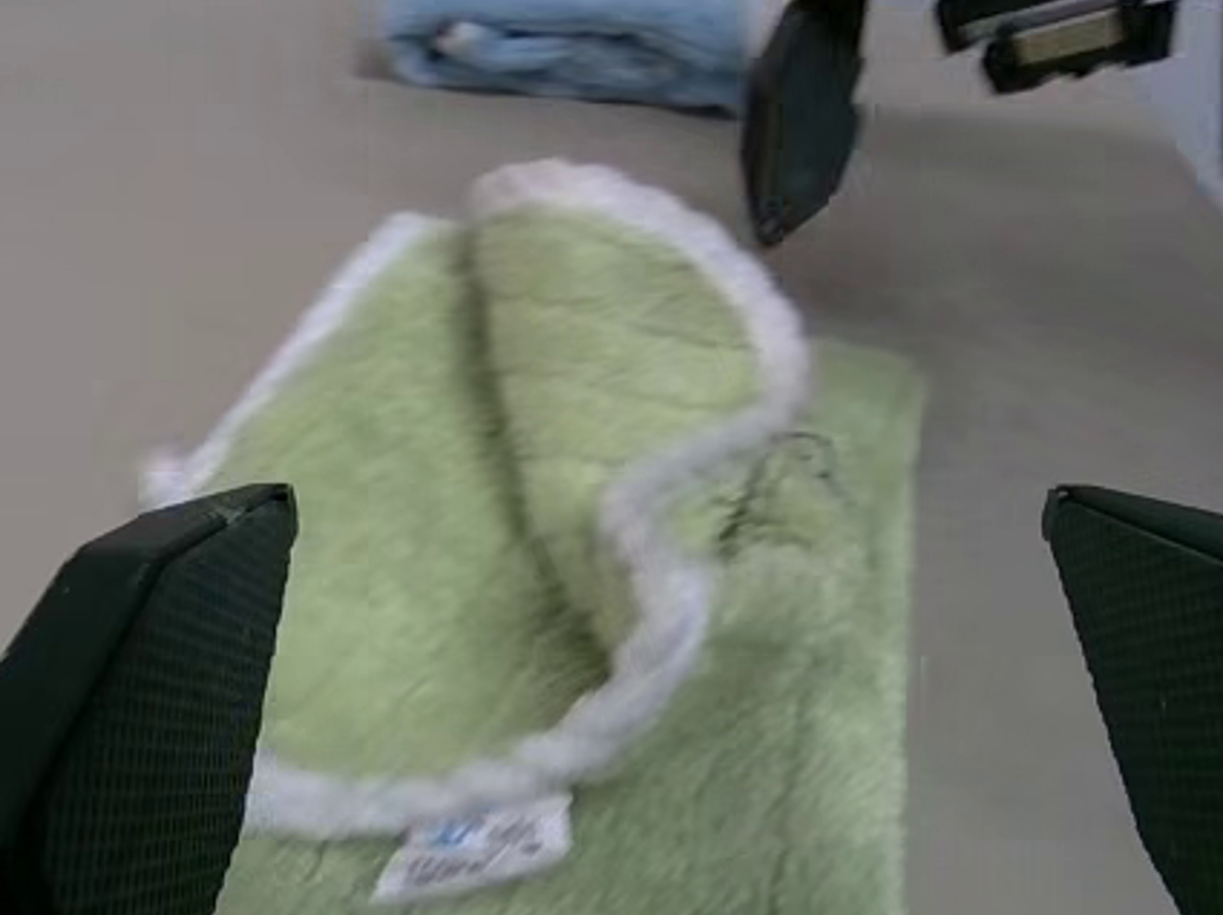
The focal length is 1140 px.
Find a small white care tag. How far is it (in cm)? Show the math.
Position in the image: (499, 844)
Opposite edges: (383, 873), (568, 830)
Span in pixels = sqrt((568 - 383)^2 + (873 - 830)^2) = 190 px
Actual span: about 2.5 cm
Depth = focal length * actual span / span in pixels = 1140 * 2.5 / 190 = 15.0 cm
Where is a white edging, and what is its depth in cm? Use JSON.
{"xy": [294, 801], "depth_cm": 15.5}
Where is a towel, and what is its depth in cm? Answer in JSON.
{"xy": [582, 10], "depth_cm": 41.0}
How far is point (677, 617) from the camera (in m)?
0.166
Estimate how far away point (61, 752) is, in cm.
6.2
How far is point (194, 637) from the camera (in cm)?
8.0
